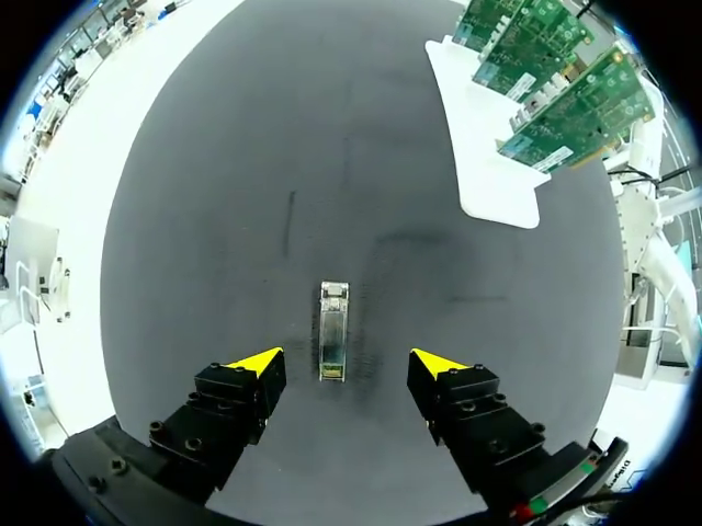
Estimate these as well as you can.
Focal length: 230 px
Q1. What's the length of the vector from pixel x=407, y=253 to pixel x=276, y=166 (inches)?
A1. 4.0 inches

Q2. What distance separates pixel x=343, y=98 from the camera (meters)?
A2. 0.147 meters

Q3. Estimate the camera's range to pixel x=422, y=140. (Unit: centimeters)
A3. 14.8 centimeters

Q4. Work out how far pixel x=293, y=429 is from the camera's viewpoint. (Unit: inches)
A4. 4.7 inches

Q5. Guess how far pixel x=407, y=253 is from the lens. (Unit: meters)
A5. 0.137 meters

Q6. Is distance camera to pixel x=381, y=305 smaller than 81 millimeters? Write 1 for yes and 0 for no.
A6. 0

